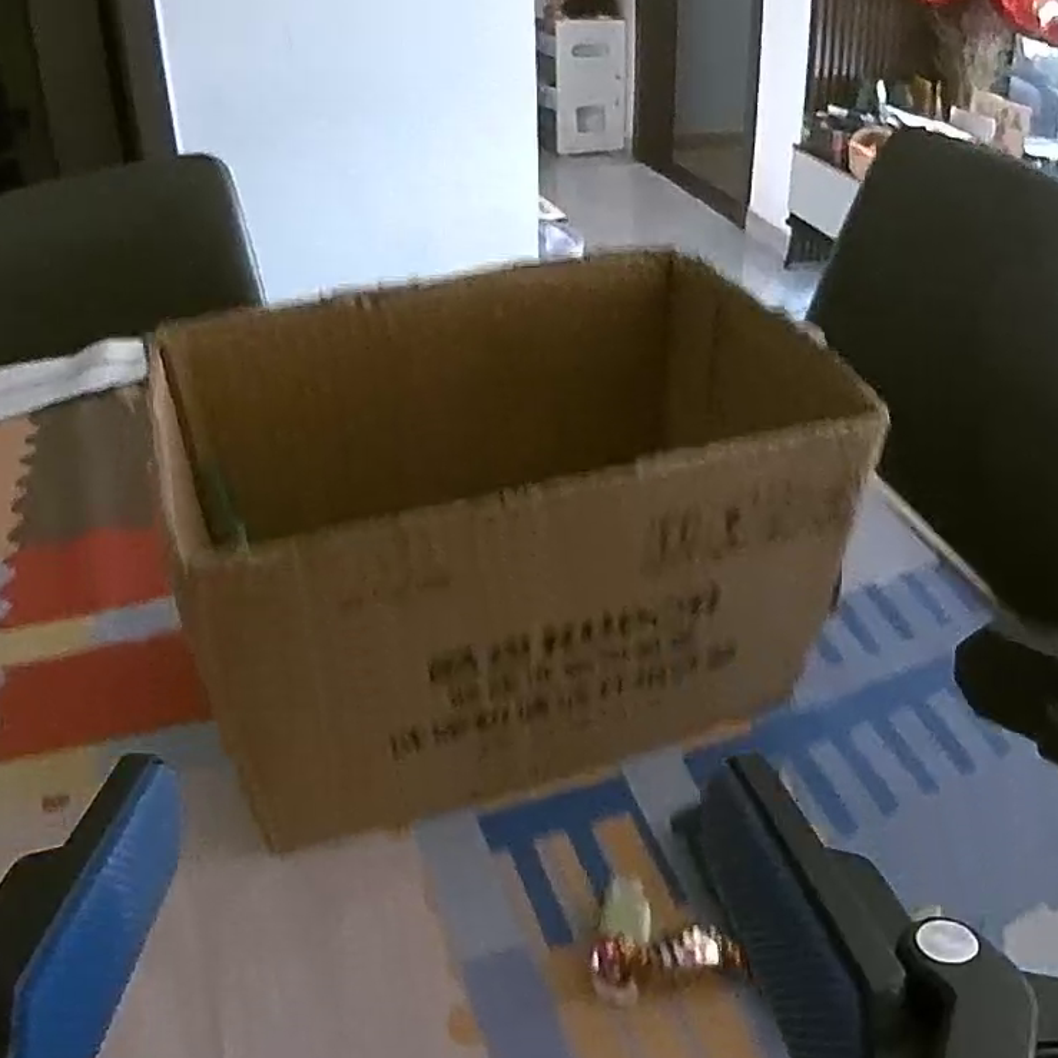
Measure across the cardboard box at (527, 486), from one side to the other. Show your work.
Real span ≈ 20.2 cm
Opposite edges: (486, 274), (582, 770)
Span in pixels = √((582 - 486)² + (770 - 274)²) = 505 px
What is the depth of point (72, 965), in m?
0.08
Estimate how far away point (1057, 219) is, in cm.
59.5
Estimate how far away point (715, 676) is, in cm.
32.0
